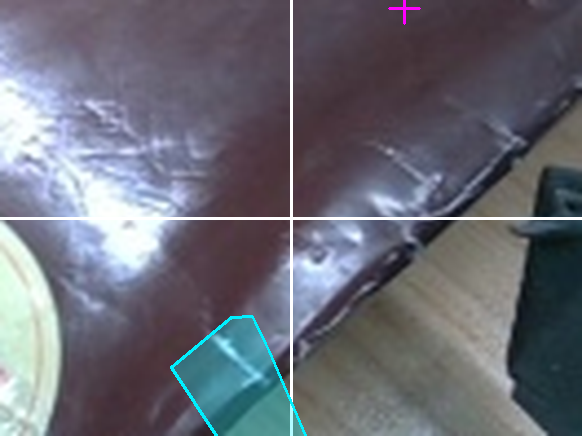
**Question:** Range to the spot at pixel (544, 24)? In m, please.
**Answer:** 0.109 m

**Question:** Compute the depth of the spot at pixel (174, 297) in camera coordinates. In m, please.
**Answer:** 0.094 m

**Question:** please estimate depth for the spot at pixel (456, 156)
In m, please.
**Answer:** 0.096 m

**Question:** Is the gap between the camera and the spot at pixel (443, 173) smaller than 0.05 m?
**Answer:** no

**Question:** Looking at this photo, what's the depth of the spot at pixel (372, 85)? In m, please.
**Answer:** 0.106 m

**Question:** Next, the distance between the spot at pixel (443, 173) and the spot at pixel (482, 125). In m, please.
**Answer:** 0.006 m

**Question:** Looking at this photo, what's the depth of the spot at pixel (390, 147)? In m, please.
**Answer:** 0.102 m

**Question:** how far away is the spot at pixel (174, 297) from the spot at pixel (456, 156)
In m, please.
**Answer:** 0.030 m

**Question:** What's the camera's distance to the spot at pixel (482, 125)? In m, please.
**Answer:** 0.098 m

